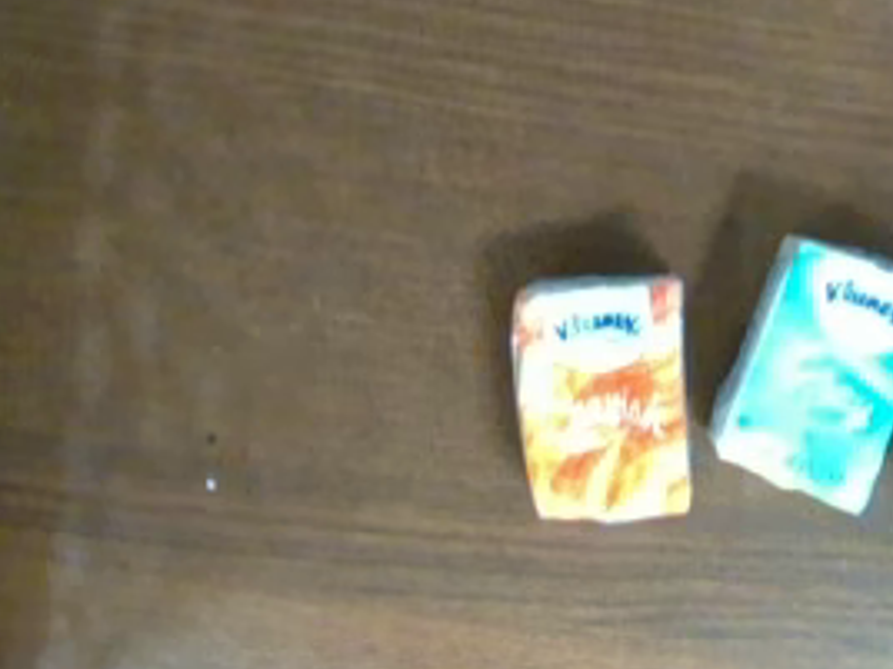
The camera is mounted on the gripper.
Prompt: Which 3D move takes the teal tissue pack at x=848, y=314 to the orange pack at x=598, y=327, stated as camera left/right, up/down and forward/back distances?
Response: 78mm to the left / 4mm down / 6mm forward.

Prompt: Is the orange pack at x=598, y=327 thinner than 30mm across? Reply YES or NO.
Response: NO.

